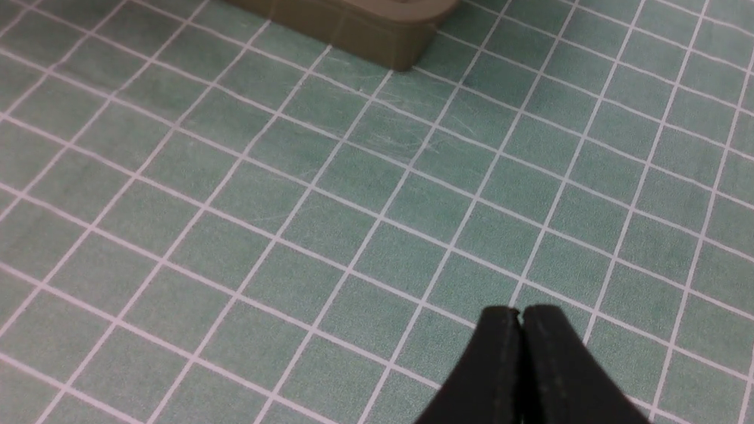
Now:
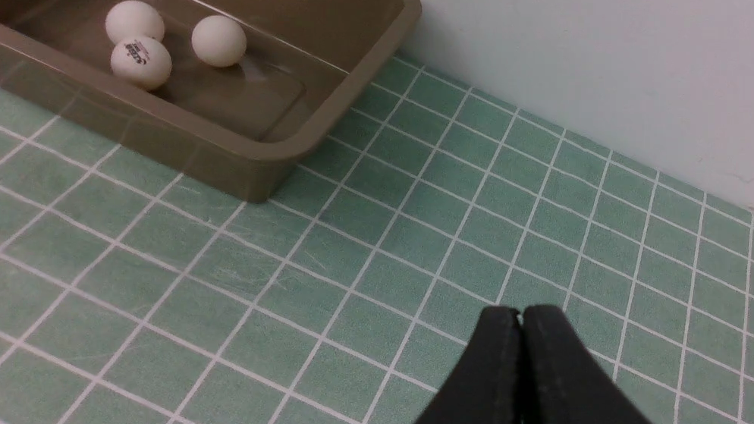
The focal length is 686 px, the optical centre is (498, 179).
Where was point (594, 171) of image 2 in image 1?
[751, 18]
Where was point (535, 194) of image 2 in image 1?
[686, 47]
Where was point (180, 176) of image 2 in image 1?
[329, 48]
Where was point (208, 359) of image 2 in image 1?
[373, 219]
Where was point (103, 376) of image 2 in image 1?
[281, 235]
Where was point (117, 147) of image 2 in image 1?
[267, 23]
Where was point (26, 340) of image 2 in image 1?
[210, 204]
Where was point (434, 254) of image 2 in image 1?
[580, 114]
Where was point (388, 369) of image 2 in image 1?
[542, 226]
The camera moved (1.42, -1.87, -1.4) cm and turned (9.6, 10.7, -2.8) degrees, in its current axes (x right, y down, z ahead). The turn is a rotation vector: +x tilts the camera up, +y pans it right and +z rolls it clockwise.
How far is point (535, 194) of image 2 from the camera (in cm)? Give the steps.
Same point in image 1: (686, 47)
Lens distortion: small
Without the rotation = (686, 47) rotated by (-9.6, -10.7, 2.8) degrees = (554, 172)
Disparity in y = 172 - 194 = -22 px
Pixels from centre = 172 - 179 = -7 px
Depth = (focal length · move down - pixels from centre · move ahead) / disparity = (686 · (-1.87) - (-7) · (-1.4)) / (-22) = (-1282.82 - 9.8) / (-22) = -1292.62 / (-22) = 58.8 cm
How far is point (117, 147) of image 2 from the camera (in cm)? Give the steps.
Same point in image 1: (267, 23)
Lens distortion: small
Without the rotation = (267, 23) rotated by (-9.6, -10.7, 2.8) degrees = (127, 118)
Disparity in y = 118 - 147 = -29 px
Pixels from centre = 118 - 179 = -61 px
Depth = (focal length · move down - pixels from centre · move ahead) / disparity = (686 · (-1.87) - (-61) · (-1.4)) / (-29) = (-1282.82 - 85.4) / (-29) = -1368.22 / (-29) = 47.2 cm
